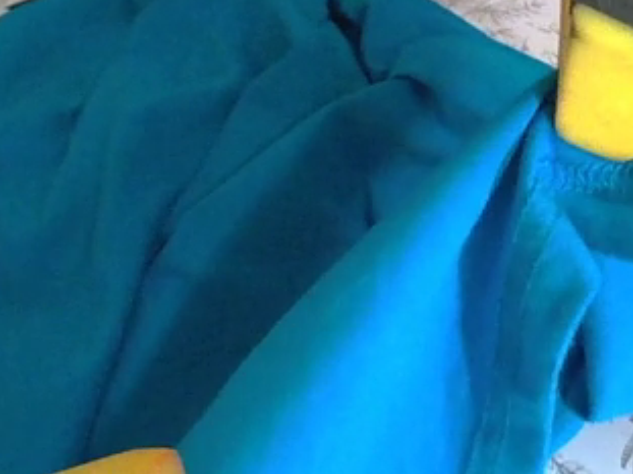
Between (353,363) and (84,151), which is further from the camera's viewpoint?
(84,151)

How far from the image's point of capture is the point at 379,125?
1.071 ft

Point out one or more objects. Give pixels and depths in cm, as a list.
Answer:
- t-shirt [194, 234]: 33.2 cm

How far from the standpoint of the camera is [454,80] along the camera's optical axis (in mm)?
323

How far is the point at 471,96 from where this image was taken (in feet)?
1.046

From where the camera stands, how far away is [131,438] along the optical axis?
0.306 metres

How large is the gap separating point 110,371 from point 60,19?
215 millimetres

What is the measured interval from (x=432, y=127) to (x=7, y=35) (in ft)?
0.782

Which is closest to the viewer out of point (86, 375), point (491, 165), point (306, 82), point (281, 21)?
point (491, 165)

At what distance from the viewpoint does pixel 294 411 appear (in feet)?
0.544

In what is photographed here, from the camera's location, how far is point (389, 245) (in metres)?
0.162

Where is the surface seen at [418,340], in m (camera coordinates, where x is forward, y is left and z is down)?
(0.171, -0.022, 0.022)

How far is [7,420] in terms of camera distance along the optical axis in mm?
299

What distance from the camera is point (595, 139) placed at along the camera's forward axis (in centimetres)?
13.9

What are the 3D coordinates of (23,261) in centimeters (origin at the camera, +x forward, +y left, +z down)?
(34.3, 11.6, 0.9)

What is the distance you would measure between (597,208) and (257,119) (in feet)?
0.736

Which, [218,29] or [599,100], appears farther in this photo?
[218,29]

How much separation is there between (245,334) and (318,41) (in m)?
0.136
